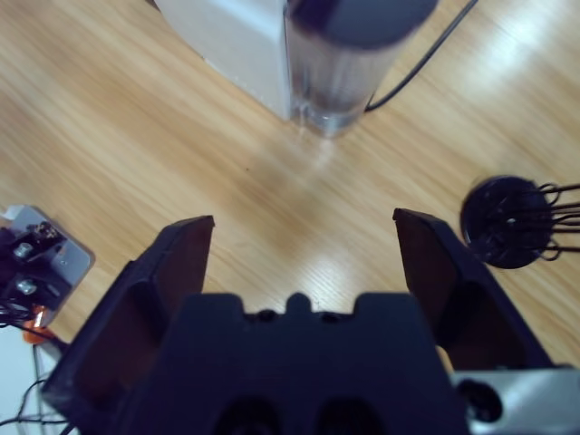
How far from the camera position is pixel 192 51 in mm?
326

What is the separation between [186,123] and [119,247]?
0.170m

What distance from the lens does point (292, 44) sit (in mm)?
186

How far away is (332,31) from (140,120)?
0.883 ft

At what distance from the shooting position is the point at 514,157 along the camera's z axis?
0.323 metres

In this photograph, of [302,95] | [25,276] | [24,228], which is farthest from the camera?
[24,228]

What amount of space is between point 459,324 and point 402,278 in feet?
0.825

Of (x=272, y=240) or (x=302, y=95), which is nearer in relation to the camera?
(x=302, y=95)

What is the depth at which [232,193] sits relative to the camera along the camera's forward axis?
324 mm

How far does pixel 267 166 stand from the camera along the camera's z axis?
32.4 cm

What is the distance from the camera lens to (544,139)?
32.3 cm

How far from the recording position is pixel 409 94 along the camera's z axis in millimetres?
324

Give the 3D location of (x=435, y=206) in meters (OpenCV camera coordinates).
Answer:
(0.166, -0.029, 0.323)

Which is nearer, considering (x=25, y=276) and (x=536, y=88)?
(x=25, y=276)

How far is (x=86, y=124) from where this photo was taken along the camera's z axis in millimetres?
325

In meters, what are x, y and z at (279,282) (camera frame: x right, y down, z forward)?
(-0.021, 0.062, 0.322)

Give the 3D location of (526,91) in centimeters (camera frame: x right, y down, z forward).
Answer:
(28.2, -17.1, 32.3)

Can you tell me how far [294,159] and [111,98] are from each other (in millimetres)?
236

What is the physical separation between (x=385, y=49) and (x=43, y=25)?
1.452 ft

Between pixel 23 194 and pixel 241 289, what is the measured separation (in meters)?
0.297

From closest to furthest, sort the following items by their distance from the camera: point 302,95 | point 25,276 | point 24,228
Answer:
point 302,95 < point 25,276 < point 24,228

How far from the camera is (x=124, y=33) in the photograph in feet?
1.069
